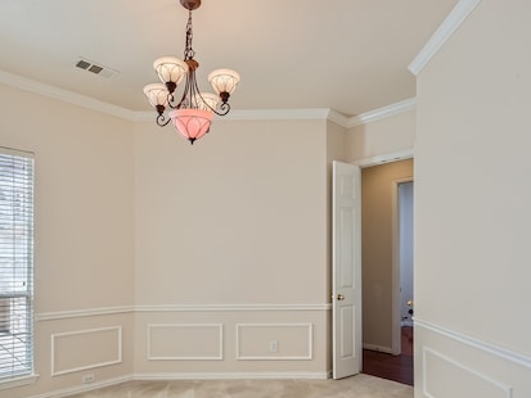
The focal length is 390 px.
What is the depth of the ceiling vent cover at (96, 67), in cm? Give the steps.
Edges: (76, 61), (114, 75)
Physical span ~ 35.4 cm
Span in the image = sqrt((114 - 76)**2 + (75 - 61)**2) = 40 px
Distance = focal length * physical span / span in the image = 390 * 35.4 / 40 = 345.1 cm
